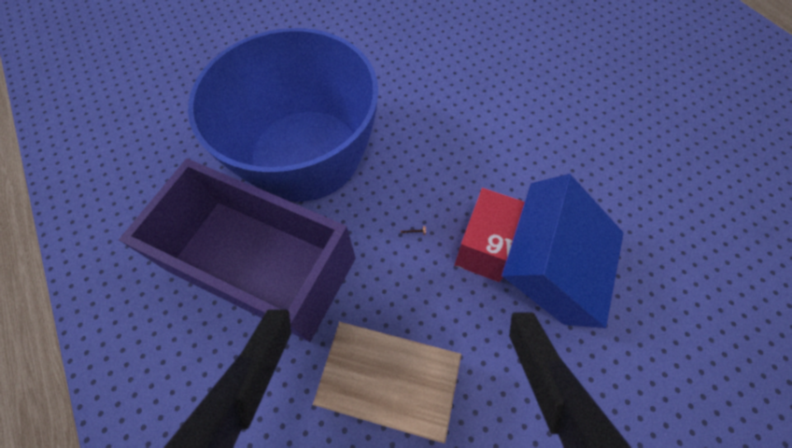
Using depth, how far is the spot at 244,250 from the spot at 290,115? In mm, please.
Roughly 140 mm.
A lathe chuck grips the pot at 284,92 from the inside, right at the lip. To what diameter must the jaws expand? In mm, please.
Roughly 131 mm.
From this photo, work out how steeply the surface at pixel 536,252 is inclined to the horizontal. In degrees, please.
Roughly 51 deg.
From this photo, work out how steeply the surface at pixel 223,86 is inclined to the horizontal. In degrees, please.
Roughly 78 deg.
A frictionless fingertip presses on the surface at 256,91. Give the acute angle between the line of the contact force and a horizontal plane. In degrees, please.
Roughly 16 deg.
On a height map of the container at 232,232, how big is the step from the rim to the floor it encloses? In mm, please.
Roughly 53 mm.
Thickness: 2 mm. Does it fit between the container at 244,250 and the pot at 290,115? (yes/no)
Yes.
